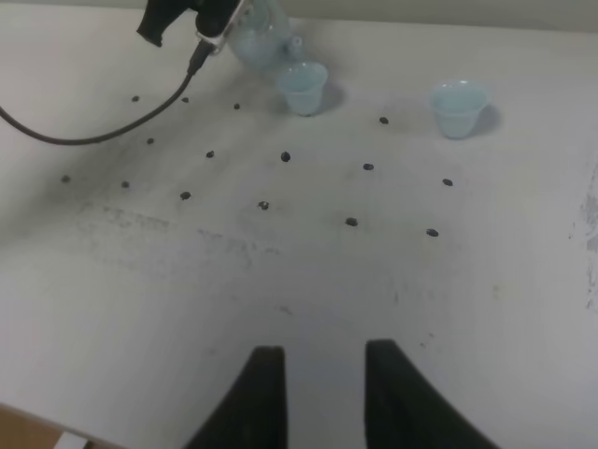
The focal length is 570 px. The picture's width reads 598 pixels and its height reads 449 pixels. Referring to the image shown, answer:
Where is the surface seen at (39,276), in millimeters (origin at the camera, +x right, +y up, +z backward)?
(-237, -46, -521)

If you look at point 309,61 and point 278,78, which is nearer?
point 278,78

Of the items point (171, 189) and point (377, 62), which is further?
point (377, 62)

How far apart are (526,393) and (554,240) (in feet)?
1.353

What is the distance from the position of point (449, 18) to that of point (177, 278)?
0.502 meters

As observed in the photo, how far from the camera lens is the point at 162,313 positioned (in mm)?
477

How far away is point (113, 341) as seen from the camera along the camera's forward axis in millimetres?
464

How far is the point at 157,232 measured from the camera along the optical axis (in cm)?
54.1

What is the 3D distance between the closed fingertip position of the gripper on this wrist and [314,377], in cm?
31.2

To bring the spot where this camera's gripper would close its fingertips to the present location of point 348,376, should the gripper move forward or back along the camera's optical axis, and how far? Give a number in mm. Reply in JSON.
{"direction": "forward", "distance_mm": 299}

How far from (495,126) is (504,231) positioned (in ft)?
0.472

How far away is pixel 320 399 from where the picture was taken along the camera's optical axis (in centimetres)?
40.9

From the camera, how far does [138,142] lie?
63.9 centimetres

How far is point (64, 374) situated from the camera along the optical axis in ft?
1.470

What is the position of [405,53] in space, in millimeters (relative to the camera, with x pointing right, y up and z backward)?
(127, 209, -698)

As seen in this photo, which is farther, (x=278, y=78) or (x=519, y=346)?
(x=278, y=78)

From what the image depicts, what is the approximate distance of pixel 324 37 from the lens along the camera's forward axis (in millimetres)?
745

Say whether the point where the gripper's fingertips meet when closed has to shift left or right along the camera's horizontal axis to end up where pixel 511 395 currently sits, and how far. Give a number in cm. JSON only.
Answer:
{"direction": "right", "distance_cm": 3.9}

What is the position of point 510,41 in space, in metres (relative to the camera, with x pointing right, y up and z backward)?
(0.251, 0.220, -0.689)

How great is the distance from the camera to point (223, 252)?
1.691 feet

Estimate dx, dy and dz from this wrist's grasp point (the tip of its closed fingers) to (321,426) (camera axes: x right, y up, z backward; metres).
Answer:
(0.012, -0.109, -0.276)

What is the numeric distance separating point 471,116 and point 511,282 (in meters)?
0.178

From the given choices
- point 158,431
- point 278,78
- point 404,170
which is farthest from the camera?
point 278,78

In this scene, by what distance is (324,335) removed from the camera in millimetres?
444

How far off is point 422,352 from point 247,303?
0.481 feet

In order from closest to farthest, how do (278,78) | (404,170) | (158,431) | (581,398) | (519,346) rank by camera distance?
(581,398), (519,346), (158,431), (404,170), (278,78)

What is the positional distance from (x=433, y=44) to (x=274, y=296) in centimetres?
40.9
